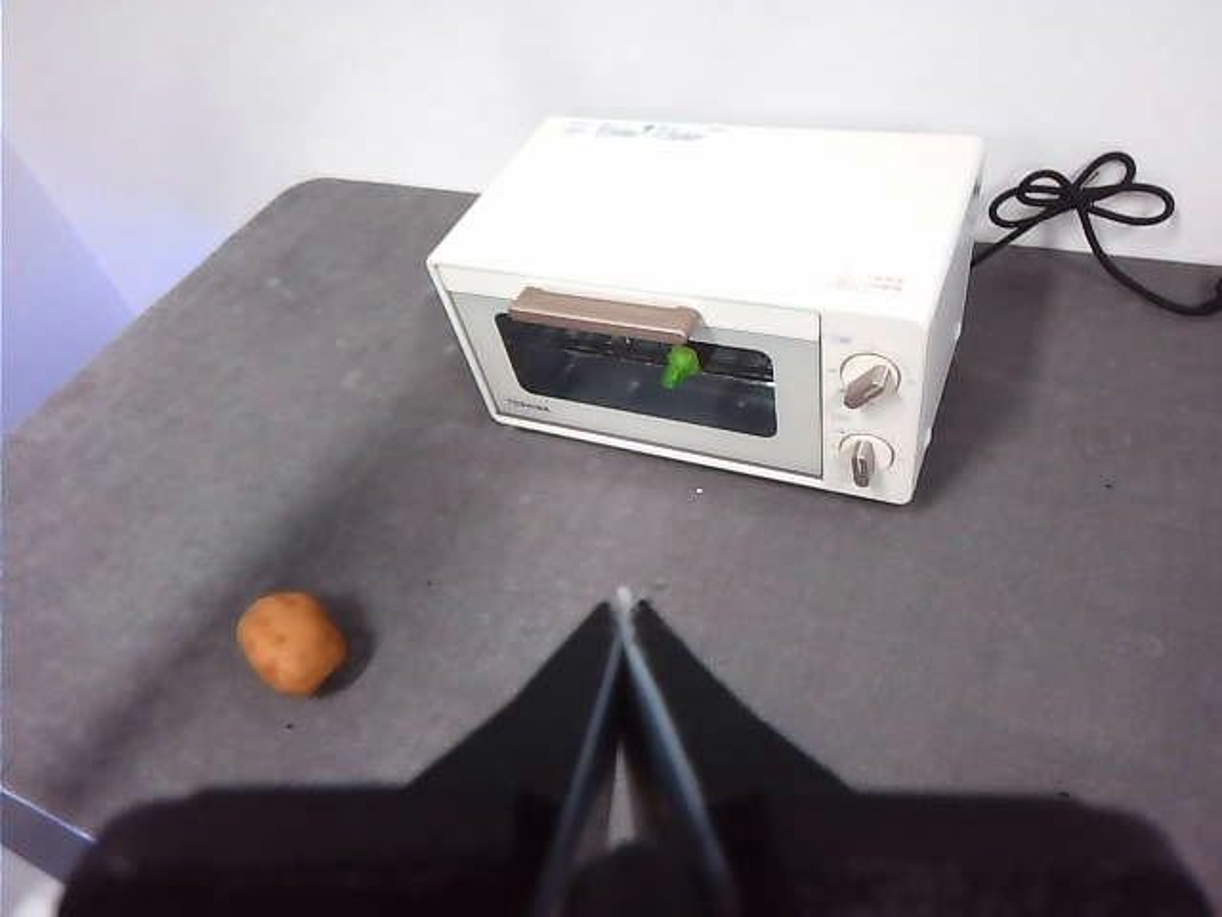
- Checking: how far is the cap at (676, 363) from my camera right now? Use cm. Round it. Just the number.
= 63
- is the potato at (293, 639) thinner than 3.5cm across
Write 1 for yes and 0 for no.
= 0
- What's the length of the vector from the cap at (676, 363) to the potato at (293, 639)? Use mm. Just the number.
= 337
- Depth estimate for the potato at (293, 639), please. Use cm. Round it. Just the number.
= 61
